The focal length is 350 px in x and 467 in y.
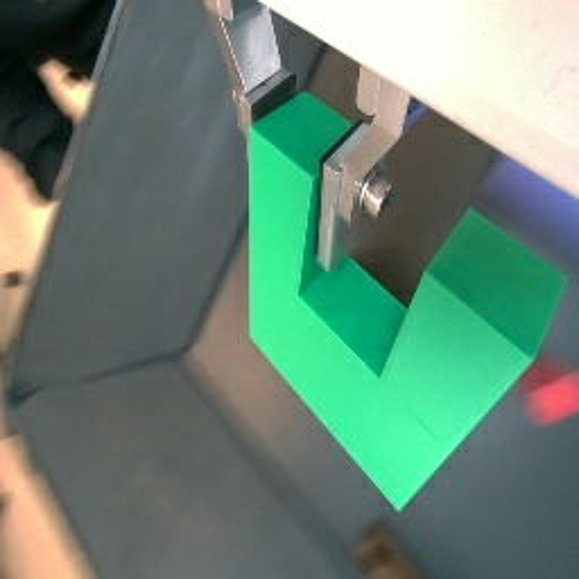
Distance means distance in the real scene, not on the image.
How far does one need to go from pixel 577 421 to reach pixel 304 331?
0.330 m

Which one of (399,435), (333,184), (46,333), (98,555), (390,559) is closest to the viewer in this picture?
(333,184)

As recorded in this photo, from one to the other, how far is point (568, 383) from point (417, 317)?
0.225 meters

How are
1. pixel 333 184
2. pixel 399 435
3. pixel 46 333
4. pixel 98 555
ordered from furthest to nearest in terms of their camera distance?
pixel 46 333, pixel 98 555, pixel 399 435, pixel 333 184

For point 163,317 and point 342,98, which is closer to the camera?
point 342,98

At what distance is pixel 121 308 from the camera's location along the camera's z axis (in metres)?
0.474

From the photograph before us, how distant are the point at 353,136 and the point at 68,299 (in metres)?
0.454

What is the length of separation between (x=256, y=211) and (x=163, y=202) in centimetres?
34.1

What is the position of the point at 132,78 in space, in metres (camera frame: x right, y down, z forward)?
(-0.173, -0.181, 0.401)

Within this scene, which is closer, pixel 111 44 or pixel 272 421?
pixel 111 44

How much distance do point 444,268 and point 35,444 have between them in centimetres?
52.5

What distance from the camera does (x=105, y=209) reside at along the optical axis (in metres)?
0.434

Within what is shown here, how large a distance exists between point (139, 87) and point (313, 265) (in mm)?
358

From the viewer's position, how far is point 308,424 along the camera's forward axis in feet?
1.453

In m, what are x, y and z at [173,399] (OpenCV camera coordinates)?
(-0.154, 0.116, 0.494)

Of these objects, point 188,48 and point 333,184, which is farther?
point 188,48

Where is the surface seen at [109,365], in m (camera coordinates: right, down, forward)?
(-0.245, 0.081, 0.496)

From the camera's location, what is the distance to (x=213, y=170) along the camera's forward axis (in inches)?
17.71

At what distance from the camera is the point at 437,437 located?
0.393 ft

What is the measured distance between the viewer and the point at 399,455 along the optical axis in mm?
140

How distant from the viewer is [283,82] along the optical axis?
0.133m

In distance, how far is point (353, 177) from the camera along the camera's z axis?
0.350 ft

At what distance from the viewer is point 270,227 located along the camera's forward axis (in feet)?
0.464
